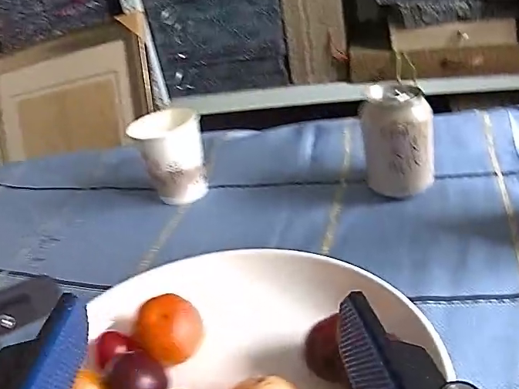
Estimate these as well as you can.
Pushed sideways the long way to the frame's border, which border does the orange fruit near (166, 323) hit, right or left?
right
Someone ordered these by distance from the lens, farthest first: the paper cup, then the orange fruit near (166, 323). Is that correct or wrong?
correct
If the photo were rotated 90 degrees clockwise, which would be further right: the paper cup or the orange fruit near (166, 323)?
the paper cup
